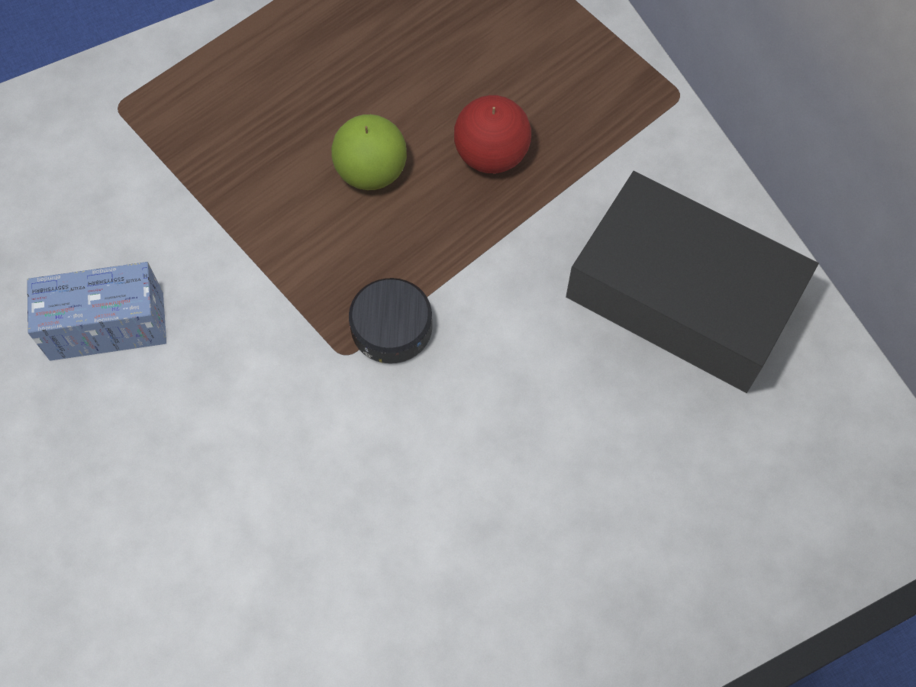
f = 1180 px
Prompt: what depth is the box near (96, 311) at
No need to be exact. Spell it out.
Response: four feet

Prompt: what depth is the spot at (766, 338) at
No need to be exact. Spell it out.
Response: four feet

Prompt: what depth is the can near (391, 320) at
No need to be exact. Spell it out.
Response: four feet

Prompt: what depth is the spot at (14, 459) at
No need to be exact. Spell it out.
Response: four feet

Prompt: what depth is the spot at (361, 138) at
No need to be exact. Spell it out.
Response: four feet

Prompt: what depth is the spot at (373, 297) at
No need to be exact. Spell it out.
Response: four feet

